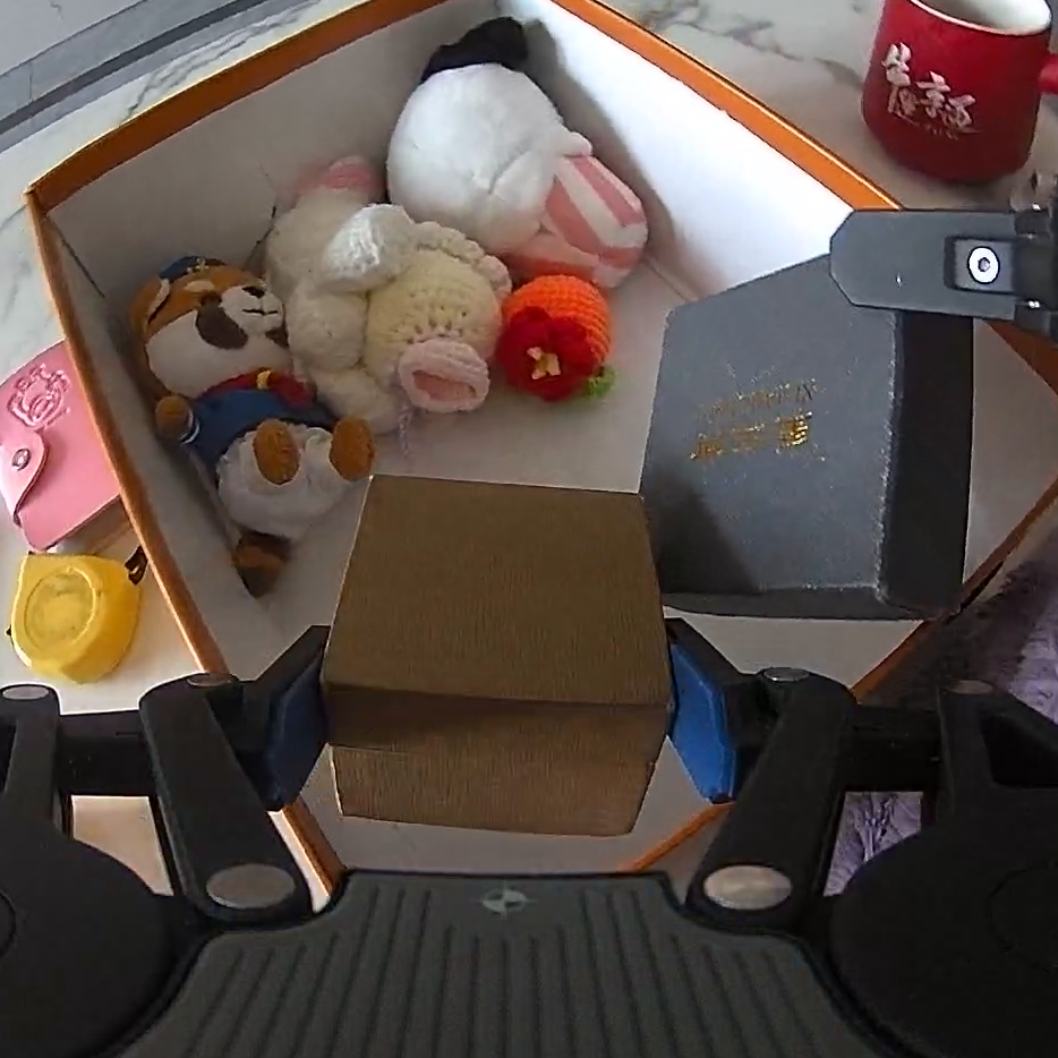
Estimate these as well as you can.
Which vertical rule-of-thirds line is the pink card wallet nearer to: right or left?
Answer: Left.
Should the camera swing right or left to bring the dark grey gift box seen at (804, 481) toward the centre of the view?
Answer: Right.
